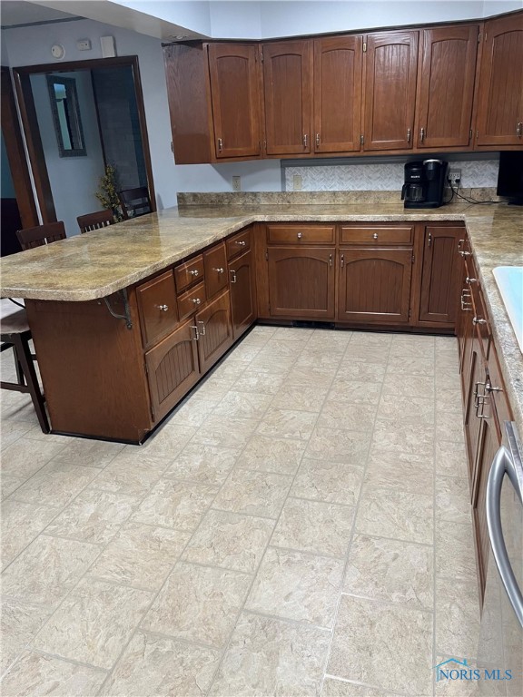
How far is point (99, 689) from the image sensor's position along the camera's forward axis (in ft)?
4.82

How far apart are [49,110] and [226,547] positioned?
199 inches

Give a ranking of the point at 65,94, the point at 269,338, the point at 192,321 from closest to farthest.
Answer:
the point at 192,321
the point at 269,338
the point at 65,94

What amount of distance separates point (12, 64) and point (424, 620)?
485 cm

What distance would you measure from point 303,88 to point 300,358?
1.87m

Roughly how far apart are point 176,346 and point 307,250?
1.45m

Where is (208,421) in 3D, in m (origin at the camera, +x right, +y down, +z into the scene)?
(-0.28, 0.38, 2.83)

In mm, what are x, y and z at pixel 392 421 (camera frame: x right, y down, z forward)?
(668, 372, 2742)

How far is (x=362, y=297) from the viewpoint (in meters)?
3.88

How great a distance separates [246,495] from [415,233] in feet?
7.27

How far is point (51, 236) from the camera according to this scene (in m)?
3.19

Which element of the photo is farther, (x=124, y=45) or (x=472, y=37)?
(x=124, y=45)

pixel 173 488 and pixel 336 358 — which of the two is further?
pixel 336 358

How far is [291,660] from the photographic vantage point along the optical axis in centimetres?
153

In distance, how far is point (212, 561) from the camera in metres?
1.90

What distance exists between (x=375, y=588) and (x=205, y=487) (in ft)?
2.76

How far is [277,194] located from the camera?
4277mm

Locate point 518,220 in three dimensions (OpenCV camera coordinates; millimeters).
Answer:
(1511, -757, 3172)

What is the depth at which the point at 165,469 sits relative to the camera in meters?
2.44

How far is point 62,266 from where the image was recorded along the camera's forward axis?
2500mm

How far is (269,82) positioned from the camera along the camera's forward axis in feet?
12.4

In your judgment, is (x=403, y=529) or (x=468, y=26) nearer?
(x=403, y=529)

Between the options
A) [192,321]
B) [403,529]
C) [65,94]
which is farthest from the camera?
[65,94]
